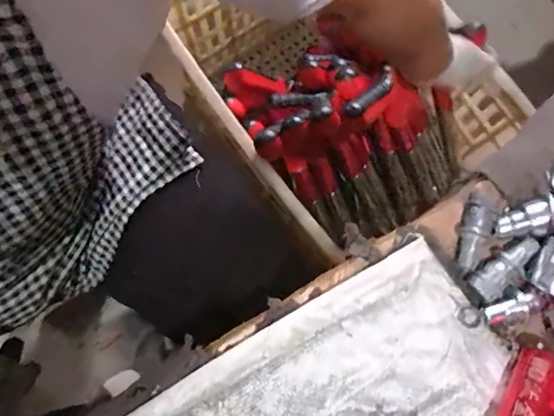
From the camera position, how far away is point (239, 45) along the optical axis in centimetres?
89.2

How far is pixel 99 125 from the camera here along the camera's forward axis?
28.6 centimetres

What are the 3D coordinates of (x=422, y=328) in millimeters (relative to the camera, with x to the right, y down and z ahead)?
(96, 79, 302)

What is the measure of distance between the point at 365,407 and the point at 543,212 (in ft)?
0.555

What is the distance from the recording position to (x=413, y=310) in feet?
0.992

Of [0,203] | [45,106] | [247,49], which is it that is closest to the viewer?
[45,106]

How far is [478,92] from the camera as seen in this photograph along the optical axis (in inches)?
28.24

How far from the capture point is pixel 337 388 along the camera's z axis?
0.292 m

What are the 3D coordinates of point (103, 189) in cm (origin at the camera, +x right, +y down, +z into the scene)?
(-16.0, -1.8, 43.1)

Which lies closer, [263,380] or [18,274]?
[263,380]

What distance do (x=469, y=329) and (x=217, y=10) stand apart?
0.672 m

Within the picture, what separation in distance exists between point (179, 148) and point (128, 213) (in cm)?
7.6

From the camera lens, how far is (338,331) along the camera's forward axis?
0.299 metres

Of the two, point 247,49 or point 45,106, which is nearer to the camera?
point 45,106

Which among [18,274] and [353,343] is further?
[18,274]

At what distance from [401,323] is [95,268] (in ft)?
0.998

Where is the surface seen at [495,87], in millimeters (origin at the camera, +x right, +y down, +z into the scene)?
(314, -173, 638)

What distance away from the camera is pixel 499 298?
0.294m

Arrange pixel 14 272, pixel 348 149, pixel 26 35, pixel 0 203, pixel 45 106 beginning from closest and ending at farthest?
pixel 26 35
pixel 45 106
pixel 0 203
pixel 14 272
pixel 348 149

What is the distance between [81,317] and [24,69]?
747mm

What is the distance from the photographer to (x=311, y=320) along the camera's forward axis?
0.292 metres

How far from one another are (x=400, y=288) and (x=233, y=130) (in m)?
0.375

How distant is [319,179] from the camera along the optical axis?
0.720 metres
